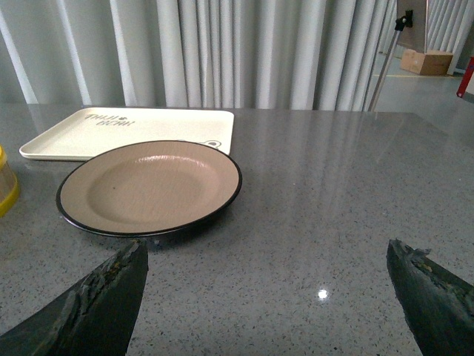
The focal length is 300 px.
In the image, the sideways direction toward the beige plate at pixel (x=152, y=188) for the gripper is left.
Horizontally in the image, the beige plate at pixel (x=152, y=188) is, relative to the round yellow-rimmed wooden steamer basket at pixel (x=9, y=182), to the right.
